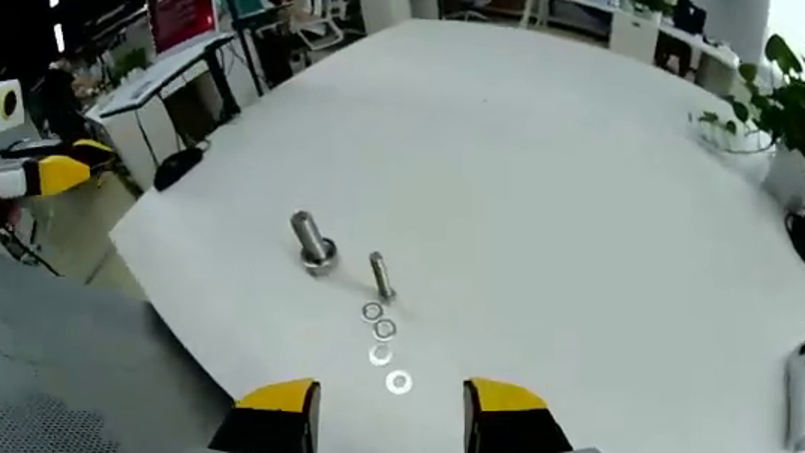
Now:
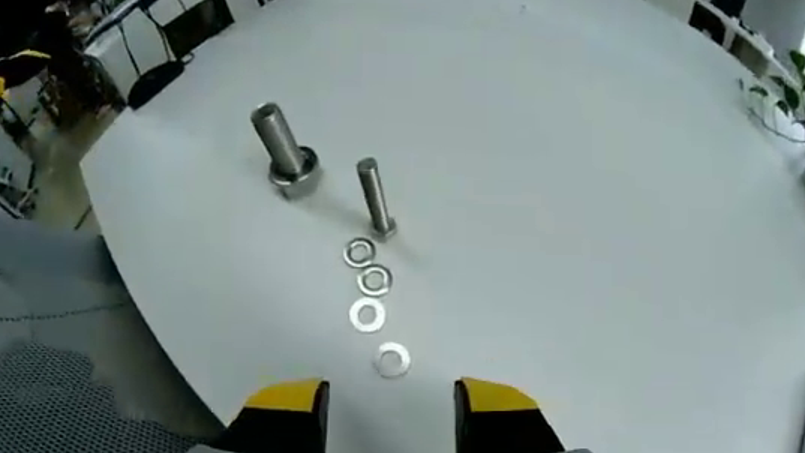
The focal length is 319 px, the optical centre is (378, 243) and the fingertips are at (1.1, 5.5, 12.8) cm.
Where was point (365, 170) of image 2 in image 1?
[374, 259]
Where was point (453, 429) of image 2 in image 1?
[462, 432]
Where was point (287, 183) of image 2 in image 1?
[314, 266]
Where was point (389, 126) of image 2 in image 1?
[387, 208]
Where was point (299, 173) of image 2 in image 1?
[323, 258]
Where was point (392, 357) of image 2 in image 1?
[399, 380]
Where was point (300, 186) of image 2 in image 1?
[325, 268]
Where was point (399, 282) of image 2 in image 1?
[403, 331]
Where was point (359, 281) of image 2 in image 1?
[372, 331]
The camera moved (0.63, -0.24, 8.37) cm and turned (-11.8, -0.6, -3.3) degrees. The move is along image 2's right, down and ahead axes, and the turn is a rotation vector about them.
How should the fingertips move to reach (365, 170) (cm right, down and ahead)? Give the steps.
Match in image 1: (374, 259)
Lens distortion: small
Corrected for the turn = (374, 259) rotated by (11.8, 0.6, 3.3) degrees = (378, 193)
Shift in y = 193 - 170 = 23 px
Pixels from centre = 193 - 243 = -50 px
Depth = (focal length × move down - pixels from centre × move ahead) / shift = (319 × (-0.24) - (-50) × 8.37) / 23 = (-76.56 - (-418.5)) / 23 = 341.94 / 23 = 14.9 cm
Right of the camera = (x - centre x) × depth / focal length = (365 - 378) × 14.9 / 319 = -0.6 cm
Down from the camera = (y - centre y) × depth / focal length = (170 - 243) × 14.9 / 319 = -3.4 cm
Offset = (right, down, depth) - fingertips = (-0.6, -3.4, 14.9) - (1.1, 5.5, 12.8) = (-1.7, -8.9, 2.1) cm
Would closing now pinch that exact spot? no
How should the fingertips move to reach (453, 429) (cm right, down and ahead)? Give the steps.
Match in image 1: (462, 432)
Lens distortion: too large to triangulate
Estimated depth ≈ 13.4 cm
Right of the camera ≈ 3.7 cm
Down from the camera ≈ 9.2 cm
Offset = (right, down, depth) - fingertips = (3.7, 9.2, 13.4) - (1.1, 5.5, 12.8) = (2.6, 3.7, 0.6) cm
Would closing now pinch that exact spot? no
